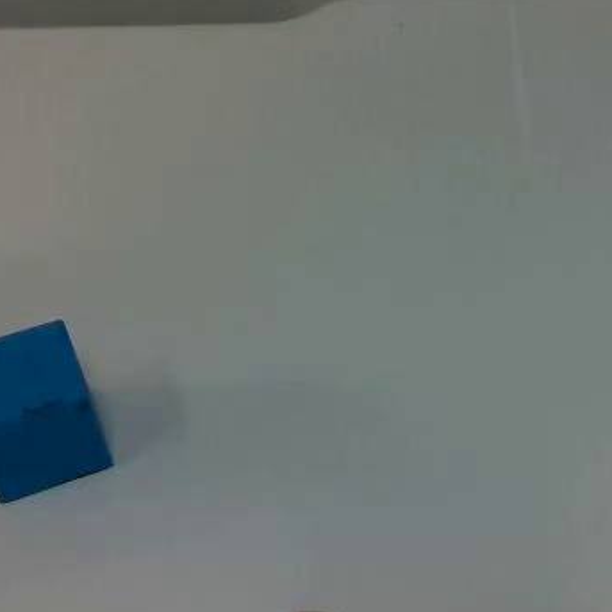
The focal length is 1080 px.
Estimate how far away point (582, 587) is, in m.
0.435
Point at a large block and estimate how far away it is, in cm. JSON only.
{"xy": [27, 407], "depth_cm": 43.6}
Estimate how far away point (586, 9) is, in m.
0.717
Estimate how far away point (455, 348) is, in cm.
52.2
